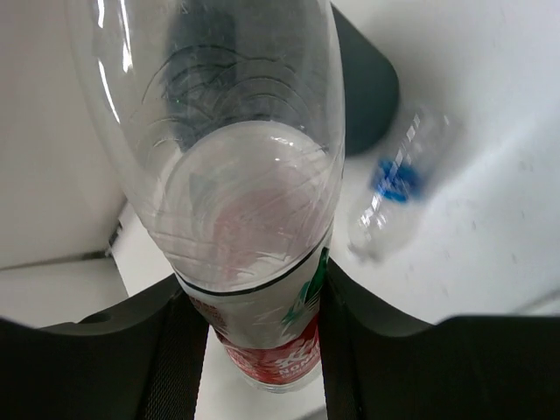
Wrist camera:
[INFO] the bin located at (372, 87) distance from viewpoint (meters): 0.391
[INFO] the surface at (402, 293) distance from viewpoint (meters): 0.486
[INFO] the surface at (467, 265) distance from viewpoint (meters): 0.429
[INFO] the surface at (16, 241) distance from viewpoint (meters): 0.892
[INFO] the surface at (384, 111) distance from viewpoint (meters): 0.442
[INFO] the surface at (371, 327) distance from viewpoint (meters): 0.068
